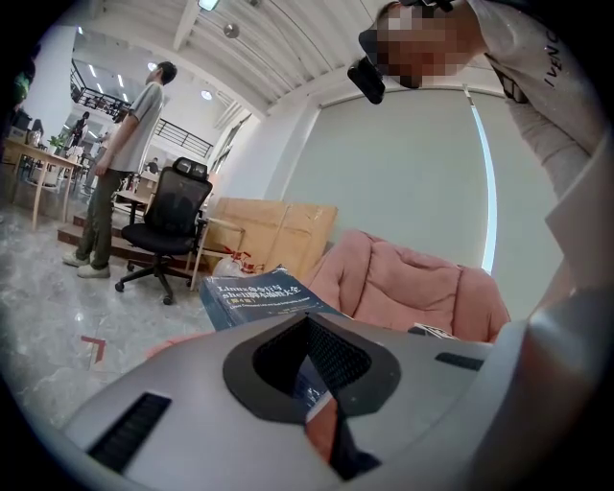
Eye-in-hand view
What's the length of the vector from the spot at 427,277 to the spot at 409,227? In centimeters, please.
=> 48.0 centimeters
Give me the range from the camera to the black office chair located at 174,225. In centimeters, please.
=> 104.2 centimeters
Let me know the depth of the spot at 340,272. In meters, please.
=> 0.392 meters
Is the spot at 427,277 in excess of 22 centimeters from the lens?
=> yes
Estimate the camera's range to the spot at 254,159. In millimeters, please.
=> 1744 millimeters
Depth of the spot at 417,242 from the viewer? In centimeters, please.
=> 72.4 centimeters
